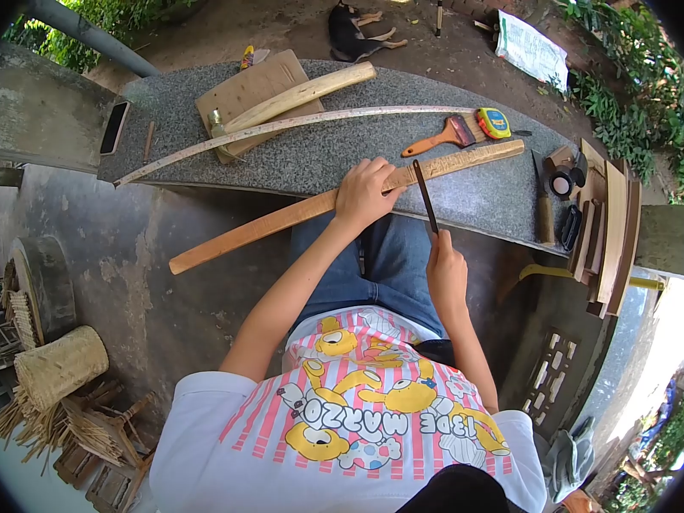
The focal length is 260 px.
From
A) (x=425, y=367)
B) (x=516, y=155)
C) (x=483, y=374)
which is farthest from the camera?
(x=516, y=155)

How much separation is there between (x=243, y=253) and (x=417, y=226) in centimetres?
75.9

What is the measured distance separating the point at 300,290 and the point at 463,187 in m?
0.351

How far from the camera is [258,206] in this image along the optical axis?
3.328ft

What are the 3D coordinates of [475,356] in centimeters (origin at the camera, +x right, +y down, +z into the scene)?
(21.8, 16.1, 36.4)

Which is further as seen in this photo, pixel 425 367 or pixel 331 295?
pixel 331 295

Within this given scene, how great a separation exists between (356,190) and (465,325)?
0.893ft

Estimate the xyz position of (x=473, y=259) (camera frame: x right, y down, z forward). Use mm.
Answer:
(588, 13, 1069)

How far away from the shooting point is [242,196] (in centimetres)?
100.6

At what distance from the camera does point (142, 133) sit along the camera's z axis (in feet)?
1.462

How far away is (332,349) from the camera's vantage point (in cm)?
36.5

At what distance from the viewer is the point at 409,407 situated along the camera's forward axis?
220mm

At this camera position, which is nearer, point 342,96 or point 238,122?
point 238,122

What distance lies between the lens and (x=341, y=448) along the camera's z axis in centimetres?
17.7

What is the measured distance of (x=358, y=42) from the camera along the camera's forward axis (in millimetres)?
1261

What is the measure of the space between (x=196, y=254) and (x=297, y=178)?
238mm

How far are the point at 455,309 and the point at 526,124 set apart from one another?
46.6 cm

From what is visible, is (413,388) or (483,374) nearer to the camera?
(413,388)

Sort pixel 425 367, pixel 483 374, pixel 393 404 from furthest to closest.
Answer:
pixel 483 374 > pixel 425 367 > pixel 393 404

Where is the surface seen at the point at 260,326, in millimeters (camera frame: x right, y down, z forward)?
(-119, 101, 360)

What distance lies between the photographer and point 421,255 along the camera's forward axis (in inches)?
20.46

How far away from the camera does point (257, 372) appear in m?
0.339

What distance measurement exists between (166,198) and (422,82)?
119.0 cm
